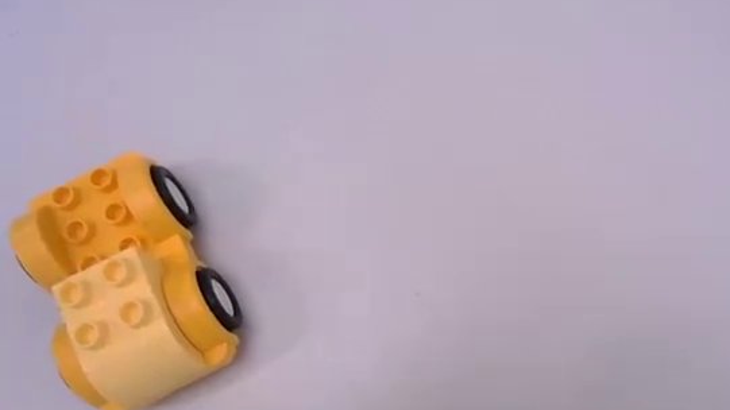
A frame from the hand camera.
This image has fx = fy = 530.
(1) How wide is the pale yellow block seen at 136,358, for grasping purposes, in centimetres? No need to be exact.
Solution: Best guess: 3 cm.
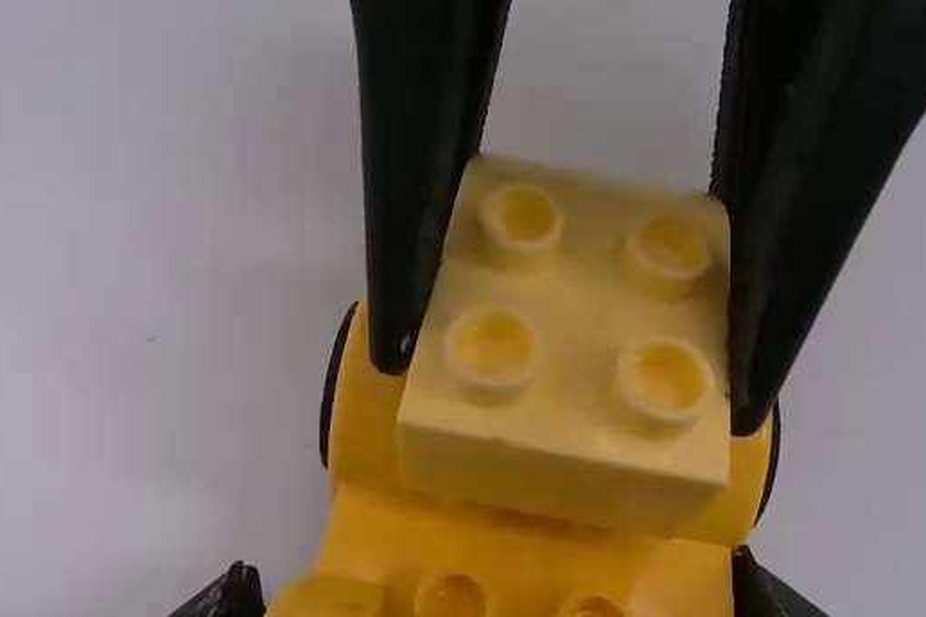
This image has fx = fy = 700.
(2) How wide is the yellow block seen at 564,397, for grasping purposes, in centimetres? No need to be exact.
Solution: Best guess: 3 cm.
